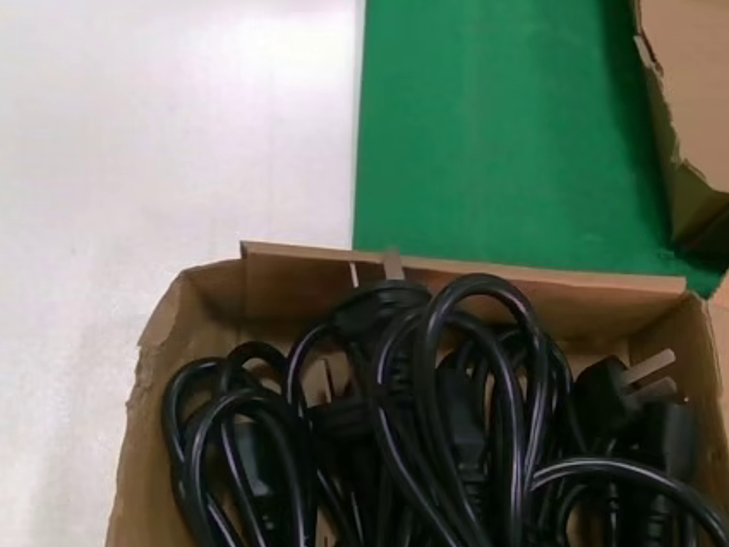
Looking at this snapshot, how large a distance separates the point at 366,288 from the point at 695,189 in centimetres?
17.9

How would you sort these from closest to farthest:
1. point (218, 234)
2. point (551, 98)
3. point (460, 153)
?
point (218, 234), point (460, 153), point (551, 98)

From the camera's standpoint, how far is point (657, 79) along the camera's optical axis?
0.335 m

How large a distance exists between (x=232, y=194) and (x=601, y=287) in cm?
17.0

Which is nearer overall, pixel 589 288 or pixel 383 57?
pixel 589 288

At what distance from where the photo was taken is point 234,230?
310 mm

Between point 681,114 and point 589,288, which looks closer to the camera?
point 589,288

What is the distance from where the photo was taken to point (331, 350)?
27.7cm

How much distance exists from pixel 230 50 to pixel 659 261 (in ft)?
0.802

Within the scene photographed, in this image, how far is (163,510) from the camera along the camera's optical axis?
9.13 inches

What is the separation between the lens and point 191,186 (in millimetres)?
317

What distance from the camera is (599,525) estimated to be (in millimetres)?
247

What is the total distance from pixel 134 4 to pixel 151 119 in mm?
73

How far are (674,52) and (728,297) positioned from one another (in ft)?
0.662

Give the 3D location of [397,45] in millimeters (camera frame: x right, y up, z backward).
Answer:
(18, 123, -371)

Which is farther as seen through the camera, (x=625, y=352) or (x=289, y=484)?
(x=625, y=352)

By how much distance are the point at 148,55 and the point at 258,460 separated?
0.216 m

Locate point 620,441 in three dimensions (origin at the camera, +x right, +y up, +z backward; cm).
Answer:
(9.7, -6.4, -24.7)

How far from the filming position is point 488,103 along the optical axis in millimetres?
364

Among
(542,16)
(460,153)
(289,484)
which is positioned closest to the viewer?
(289,484)

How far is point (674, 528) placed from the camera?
22.6 cm

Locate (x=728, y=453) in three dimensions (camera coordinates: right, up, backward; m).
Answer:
(0.135, -0.067, -0.237)

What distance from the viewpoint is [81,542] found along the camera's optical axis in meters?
0.244
